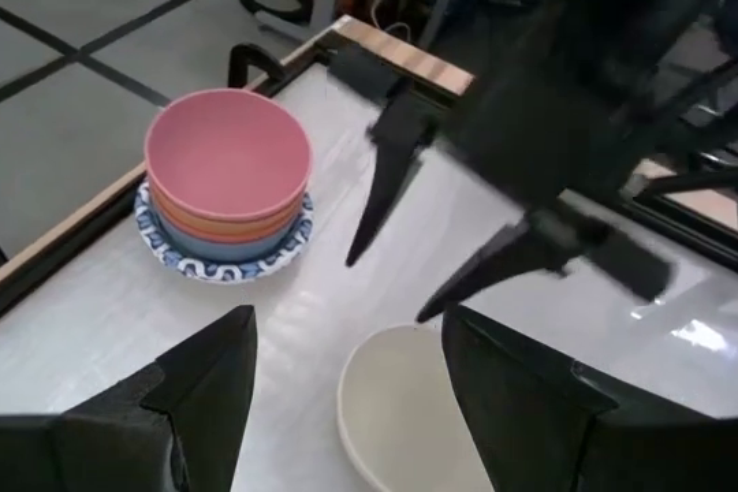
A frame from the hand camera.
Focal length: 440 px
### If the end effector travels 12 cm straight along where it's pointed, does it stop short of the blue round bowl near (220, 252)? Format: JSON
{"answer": true}

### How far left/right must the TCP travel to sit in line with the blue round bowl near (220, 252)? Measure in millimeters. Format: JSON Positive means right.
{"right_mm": -97}

